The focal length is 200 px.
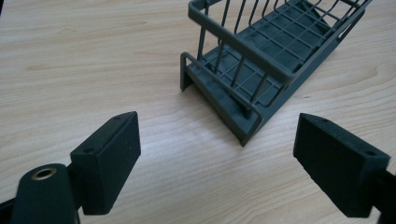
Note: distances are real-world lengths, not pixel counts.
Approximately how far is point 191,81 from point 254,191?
13.4 cm

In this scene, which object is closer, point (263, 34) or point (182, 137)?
point (182, 137)

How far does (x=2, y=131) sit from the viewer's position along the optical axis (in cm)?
18.7

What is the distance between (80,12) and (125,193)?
26.1 centimetres

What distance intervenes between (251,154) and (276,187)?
0.123 feet

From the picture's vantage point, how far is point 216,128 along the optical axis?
0.706 feet

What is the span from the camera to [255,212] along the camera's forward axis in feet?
0.583

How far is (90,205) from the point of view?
6.8cm

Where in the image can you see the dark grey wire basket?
[262, 56]

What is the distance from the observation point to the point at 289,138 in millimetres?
219

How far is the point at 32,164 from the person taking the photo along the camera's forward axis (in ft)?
0.579

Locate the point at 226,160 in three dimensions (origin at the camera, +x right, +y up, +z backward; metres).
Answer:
(0.028, -0.047, -0.199)

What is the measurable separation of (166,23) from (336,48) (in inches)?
9.75

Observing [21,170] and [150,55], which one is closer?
[21,170]

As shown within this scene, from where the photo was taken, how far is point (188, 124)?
0.701ft

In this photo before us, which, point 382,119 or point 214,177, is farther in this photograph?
point 382,119

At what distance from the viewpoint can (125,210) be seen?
0.550 ft

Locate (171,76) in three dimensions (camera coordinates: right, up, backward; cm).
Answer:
(-3.2, 4.2, -24.3)
